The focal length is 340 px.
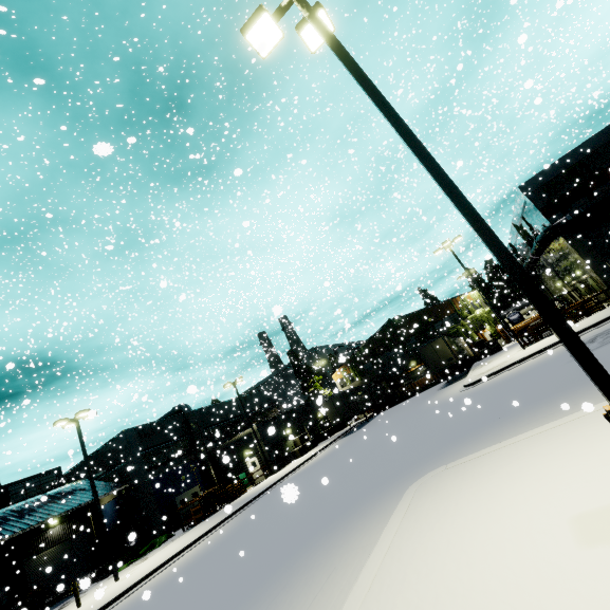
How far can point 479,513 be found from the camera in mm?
5786

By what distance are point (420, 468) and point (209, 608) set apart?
23.1 feet

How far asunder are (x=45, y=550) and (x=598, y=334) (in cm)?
4391

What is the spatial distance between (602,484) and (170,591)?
46.8 feet

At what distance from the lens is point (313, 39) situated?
7458 millimetres

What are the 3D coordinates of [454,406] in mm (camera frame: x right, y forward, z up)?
(8329, 19020, -5698)

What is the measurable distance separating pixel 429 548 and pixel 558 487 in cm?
221

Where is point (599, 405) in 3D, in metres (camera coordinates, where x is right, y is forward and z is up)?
(6.45, 7.46, -2.21)

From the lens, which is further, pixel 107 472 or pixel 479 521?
pixel 107 472

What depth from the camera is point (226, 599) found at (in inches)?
346

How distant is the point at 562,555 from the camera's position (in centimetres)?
389

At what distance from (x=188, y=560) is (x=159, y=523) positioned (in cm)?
1740

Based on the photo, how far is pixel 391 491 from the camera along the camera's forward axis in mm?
10358

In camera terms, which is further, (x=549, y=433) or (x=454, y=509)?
(x=549, y=433)

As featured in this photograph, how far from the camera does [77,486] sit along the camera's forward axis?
106 ft

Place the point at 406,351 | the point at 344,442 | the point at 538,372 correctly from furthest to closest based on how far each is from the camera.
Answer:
1. the point at 406,351
2. the point at 344,442
3. the point at 538,372

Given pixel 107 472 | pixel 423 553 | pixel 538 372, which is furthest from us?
pixel 107 472

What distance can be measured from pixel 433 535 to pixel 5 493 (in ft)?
136

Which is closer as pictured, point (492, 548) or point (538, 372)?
point (492, 548)

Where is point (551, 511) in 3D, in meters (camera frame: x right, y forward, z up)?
(3.46, 4.81, -2.90)

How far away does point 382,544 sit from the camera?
6.43m

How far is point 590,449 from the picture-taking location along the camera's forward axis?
589 centimetres

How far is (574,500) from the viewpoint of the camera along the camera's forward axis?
15.6 feet
